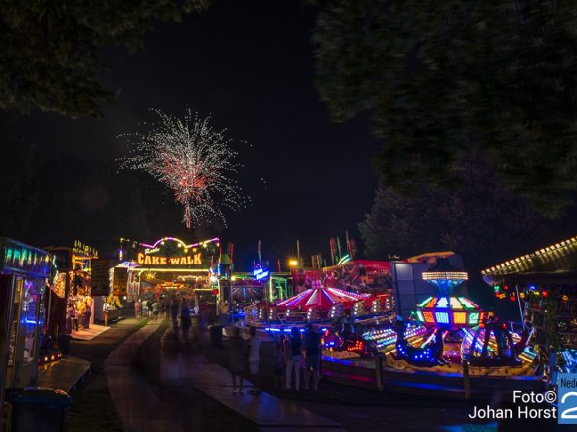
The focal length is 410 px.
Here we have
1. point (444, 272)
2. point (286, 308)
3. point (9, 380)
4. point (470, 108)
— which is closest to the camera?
point (470, 108)

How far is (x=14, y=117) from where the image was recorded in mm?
25438

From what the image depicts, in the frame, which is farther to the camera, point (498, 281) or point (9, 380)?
point (498, 281)

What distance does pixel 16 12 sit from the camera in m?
4.85

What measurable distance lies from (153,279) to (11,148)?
19.8 m

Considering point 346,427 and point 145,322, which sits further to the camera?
point 145,322

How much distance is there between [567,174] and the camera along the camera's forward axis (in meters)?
4.27

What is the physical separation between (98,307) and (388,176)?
1103 inches

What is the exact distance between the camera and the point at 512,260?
12028 mm

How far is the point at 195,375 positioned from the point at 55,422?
7401 millimetres

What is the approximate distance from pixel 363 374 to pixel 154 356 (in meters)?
8.58

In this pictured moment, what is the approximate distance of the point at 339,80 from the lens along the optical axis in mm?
4944

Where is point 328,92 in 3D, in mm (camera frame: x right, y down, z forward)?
(489, -1541, 5073)

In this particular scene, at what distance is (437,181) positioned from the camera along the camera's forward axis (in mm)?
4799

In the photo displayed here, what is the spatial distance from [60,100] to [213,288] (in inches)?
1627

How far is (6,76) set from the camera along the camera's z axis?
512 cm

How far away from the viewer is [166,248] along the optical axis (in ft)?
131

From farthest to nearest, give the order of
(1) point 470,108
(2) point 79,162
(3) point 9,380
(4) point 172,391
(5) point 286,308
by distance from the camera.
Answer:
(2) point 79,162 > (5) point 286,308 > (4) point 172,391 > (3) point 9,380 > (1) point 470,108

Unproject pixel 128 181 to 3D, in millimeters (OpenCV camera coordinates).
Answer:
(-17573, -3753, 44193)

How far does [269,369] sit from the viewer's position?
14796 millimetres

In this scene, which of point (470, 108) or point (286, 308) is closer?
point (470, 108)

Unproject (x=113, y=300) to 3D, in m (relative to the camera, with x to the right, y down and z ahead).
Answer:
(-15.27, 7.42, 35.04)

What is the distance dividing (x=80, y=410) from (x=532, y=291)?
39.6 feet
